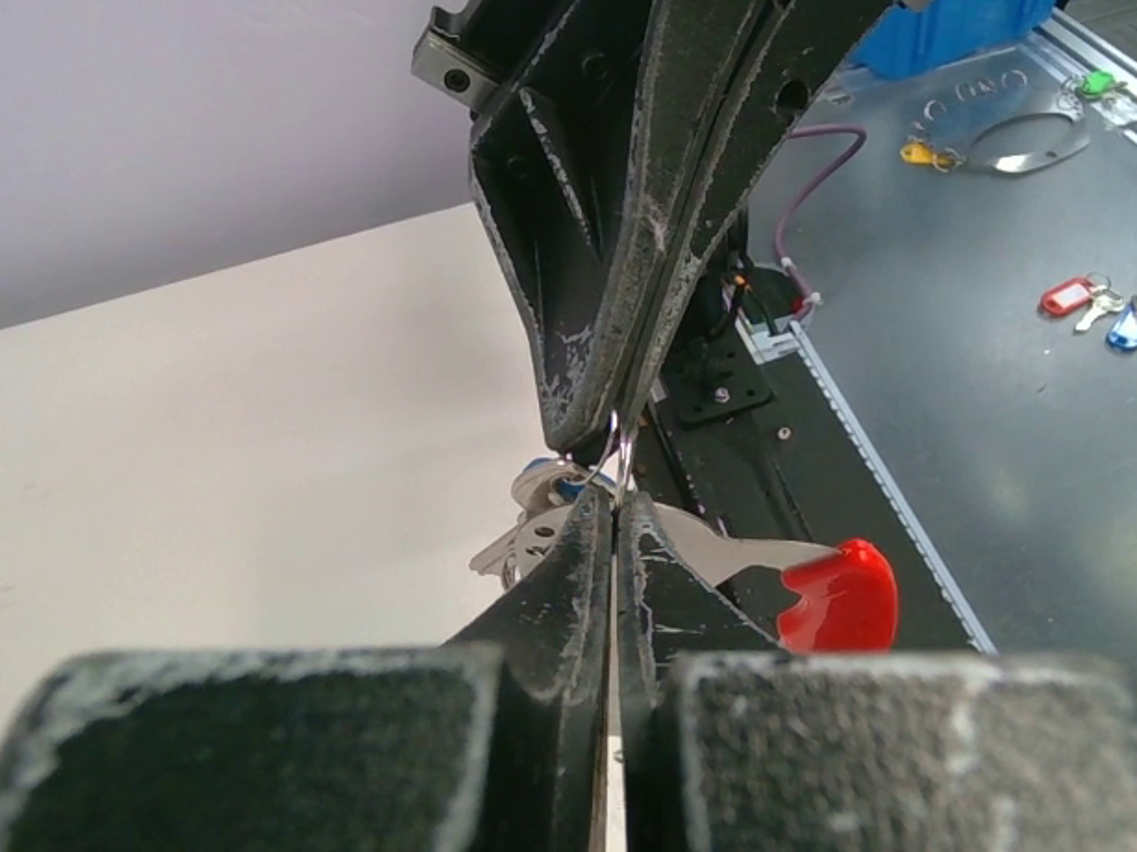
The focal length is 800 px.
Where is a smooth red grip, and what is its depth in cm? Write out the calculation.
Position in the image: (841, 619)
Edges: (799, 595), (897, 595)
Apparent size = 897 - 799 = 98 px
Physical size ~ 2.2 cm
Depth = focal length * physical size / apparent size = 800 * 2.2 / 98 = 18.0 cm
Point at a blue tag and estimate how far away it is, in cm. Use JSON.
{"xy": [1136, 325], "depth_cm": 58.3}
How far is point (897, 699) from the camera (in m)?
0.033
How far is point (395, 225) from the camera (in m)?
0.775
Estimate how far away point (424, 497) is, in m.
0.572
